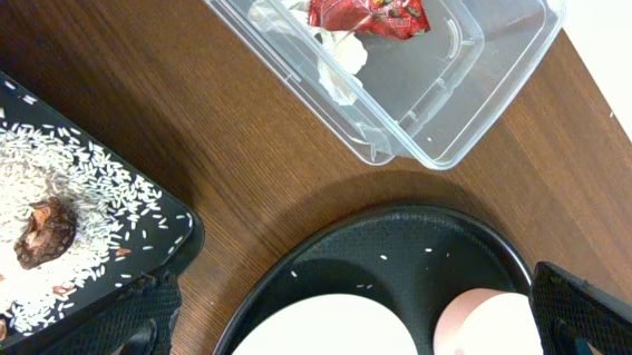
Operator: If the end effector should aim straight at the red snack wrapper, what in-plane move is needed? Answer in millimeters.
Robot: 13 mm to the right, then 51 mm up
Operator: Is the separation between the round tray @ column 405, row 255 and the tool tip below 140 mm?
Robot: no
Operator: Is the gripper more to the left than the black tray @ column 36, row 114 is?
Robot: no
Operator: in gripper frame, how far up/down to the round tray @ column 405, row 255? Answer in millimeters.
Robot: 171 mm down
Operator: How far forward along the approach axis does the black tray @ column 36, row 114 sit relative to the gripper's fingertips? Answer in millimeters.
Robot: 159 mm
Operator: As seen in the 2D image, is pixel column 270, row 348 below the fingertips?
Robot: yes
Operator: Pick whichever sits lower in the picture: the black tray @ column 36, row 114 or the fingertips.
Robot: the fingertips
